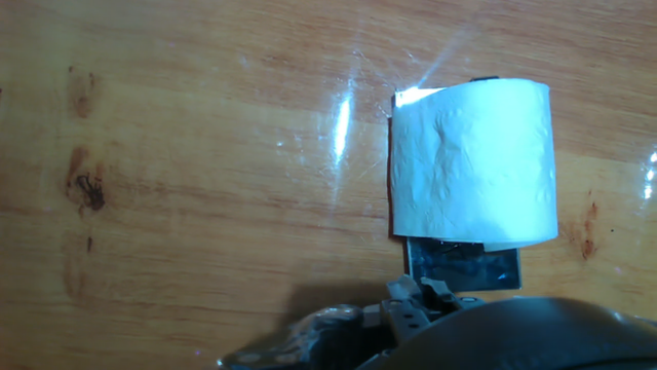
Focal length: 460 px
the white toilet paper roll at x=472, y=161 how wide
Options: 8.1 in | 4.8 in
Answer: 4.8 in
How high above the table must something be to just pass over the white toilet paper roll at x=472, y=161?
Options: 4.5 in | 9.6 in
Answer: 4.5 in
